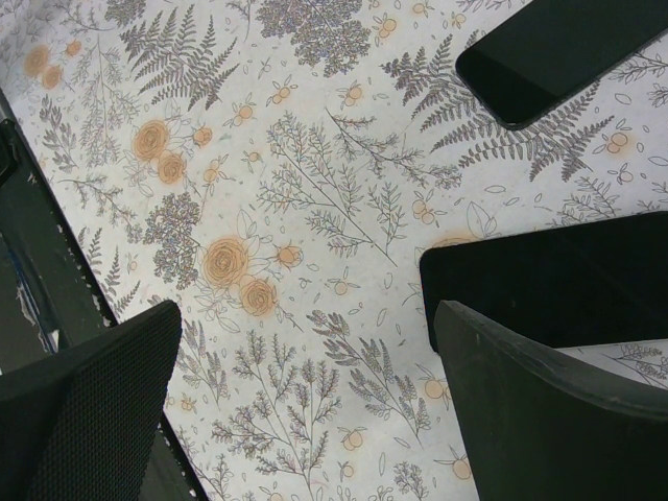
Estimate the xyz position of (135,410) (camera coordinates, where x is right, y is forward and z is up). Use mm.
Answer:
(-50, 109, -40)

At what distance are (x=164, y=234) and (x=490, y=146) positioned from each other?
26.3 cm

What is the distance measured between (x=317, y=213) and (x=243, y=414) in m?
0.155

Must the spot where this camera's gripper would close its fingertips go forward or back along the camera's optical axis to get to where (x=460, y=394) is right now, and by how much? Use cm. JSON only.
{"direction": "back", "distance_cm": 2.0}

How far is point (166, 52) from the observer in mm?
423

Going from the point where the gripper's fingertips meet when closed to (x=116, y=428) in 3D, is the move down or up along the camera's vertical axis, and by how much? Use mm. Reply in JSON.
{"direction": "down", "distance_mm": 20}

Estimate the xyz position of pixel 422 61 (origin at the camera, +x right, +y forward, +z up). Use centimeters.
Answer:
(6.4, 33.6, 13.9)

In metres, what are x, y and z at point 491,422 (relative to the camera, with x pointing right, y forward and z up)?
(0.037, 0.108, -0.041)

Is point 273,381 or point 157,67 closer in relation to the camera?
point 273,381

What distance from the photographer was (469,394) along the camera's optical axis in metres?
0.122

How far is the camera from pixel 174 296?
0.358 metres

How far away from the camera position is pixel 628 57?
28.9 cm

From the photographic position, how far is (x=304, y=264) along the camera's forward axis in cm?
32.9

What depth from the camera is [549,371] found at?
0.290 feet

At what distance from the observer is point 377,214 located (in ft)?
1.051

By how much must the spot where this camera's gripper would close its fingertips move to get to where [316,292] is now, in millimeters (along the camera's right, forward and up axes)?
(-4, 172, -10)

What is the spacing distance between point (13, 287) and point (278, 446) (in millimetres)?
308

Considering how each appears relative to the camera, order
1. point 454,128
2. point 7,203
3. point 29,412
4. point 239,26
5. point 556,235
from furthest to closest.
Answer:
1. point 7,203
2. point 239,26
3. point 454,128
4. point 556,235
5. point 29,412

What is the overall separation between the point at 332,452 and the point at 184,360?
5.27 inches

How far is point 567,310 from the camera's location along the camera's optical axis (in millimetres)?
262

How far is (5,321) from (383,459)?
1.215 ft

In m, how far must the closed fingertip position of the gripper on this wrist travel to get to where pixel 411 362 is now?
0.161

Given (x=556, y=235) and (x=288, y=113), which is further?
(x=288, y=113)

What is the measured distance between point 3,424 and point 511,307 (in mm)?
259

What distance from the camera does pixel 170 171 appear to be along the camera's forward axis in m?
0.389

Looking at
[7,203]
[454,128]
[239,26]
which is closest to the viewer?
[454,128]

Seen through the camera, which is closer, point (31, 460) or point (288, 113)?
point (31, 460)
